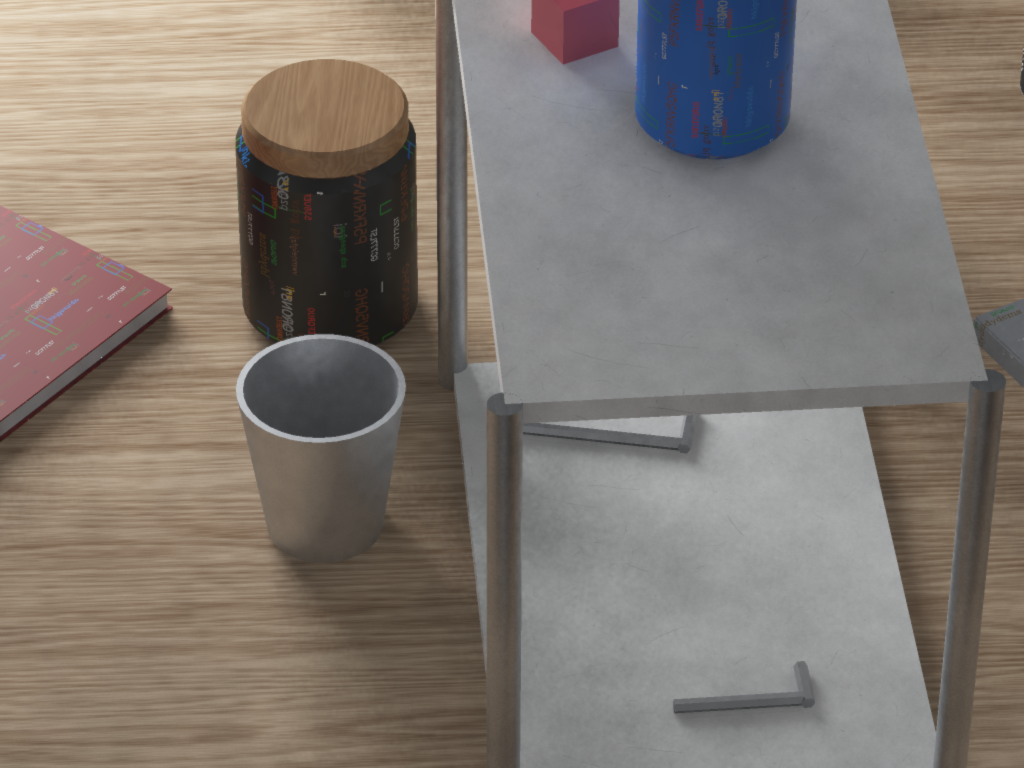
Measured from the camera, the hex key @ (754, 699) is 5.9 feet away.
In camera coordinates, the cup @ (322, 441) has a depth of 6.0 feet.
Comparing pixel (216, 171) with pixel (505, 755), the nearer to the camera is pixel (505, 755).
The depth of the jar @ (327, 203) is 6.3 feet.
